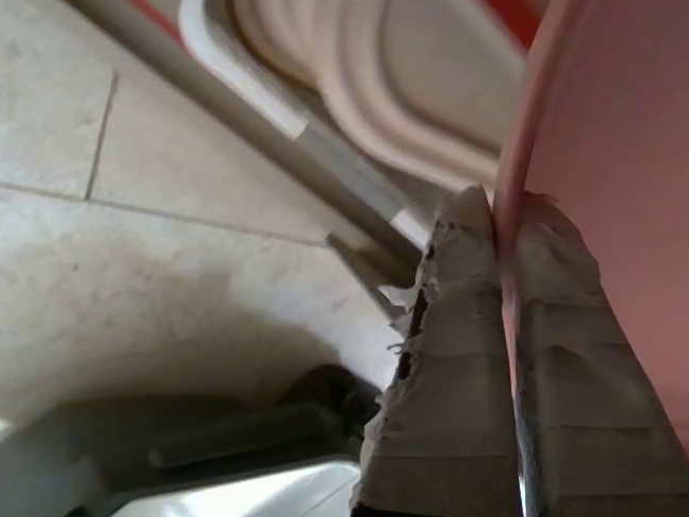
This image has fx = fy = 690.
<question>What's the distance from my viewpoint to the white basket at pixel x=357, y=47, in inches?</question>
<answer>9.7</answer>
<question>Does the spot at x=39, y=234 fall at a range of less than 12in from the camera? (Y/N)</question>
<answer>N.</answer>
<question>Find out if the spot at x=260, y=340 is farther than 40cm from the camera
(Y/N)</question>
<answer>Y.</answer>
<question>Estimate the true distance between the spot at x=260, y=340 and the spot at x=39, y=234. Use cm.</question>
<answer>23.0</answer>
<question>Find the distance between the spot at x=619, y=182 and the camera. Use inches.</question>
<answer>6.5</answer>
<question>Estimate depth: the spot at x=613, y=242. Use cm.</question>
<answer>16.9</answer>
